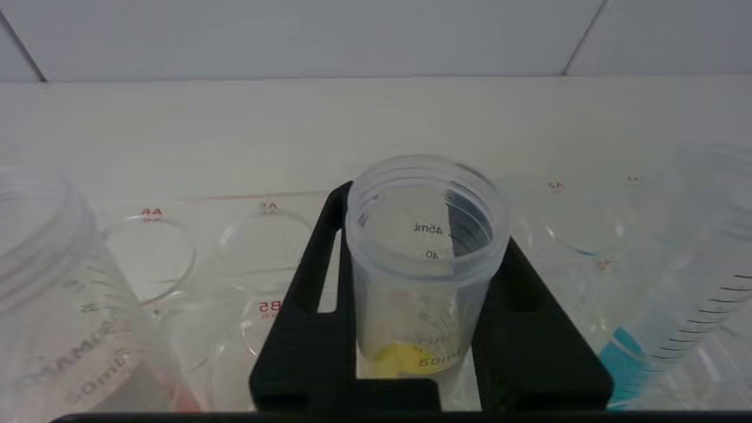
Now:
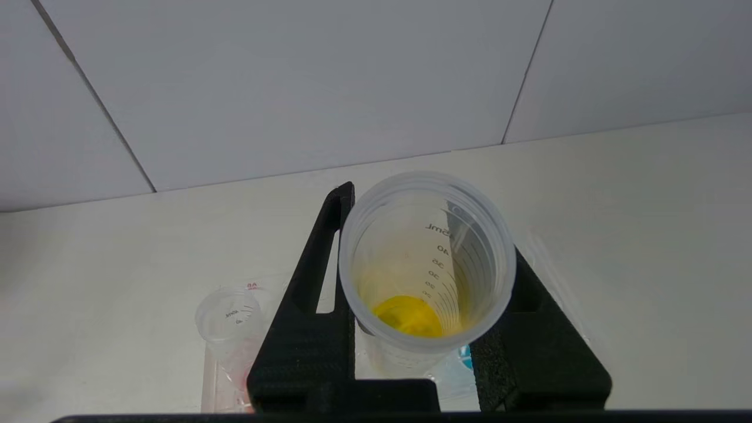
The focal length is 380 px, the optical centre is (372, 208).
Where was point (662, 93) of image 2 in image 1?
out of view
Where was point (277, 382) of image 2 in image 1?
on the gripper
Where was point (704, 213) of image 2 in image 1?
out of view
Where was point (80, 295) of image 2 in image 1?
out of view
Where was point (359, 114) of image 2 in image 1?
out of view
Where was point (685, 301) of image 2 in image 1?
out of view
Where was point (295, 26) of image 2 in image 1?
out of view
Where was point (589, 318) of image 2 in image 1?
out of view
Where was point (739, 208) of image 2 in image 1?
out of view
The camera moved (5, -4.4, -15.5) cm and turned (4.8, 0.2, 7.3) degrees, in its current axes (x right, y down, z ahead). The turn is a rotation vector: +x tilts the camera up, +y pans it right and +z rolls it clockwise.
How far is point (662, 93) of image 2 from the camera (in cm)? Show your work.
In image 1: out of view, so can't triangulate
Depth ~ 44.6 cm
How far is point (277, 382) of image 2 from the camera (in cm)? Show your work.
In image 1: it moves with the camera, so can't triangulate
Depth ~ 6.5 cm
